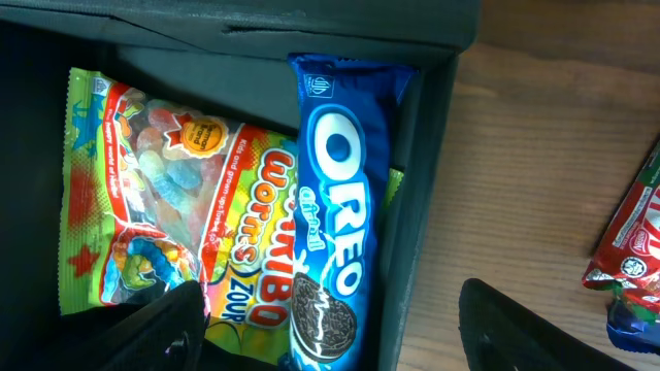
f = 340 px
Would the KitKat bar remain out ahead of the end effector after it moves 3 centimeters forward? yes
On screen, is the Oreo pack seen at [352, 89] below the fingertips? no
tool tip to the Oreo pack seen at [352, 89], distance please roughly 9.3 centimeters
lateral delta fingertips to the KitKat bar right 14.3 centimeters
